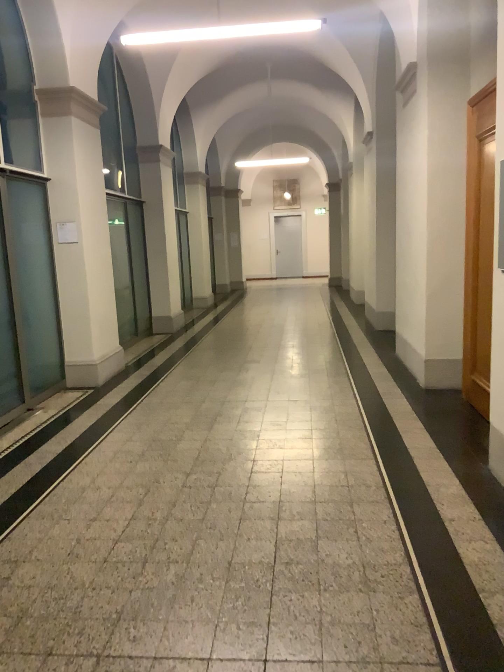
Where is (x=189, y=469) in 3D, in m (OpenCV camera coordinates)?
(-0.40, 0.92, 3.64)

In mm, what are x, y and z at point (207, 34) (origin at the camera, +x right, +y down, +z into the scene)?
(-339, -2296, 4375)

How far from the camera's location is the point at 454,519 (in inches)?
111

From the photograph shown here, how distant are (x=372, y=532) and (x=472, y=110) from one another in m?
3.34

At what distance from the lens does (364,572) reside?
2.44 meters

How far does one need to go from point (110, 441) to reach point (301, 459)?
148 cm

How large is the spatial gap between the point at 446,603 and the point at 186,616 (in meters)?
1.02

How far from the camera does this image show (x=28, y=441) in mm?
4270

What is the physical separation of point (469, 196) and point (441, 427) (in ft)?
6.02

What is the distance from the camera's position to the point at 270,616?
86.4 inches

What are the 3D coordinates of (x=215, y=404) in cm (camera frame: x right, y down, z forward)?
(-32, 67, 497)

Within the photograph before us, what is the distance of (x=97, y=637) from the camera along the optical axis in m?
2.13

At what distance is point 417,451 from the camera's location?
147 inches

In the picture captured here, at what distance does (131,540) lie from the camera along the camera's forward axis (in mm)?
2801

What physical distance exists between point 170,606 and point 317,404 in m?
2.76

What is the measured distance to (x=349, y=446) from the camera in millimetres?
3904

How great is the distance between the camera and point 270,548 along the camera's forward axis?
8.75 feet

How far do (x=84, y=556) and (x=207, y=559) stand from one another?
598 mm
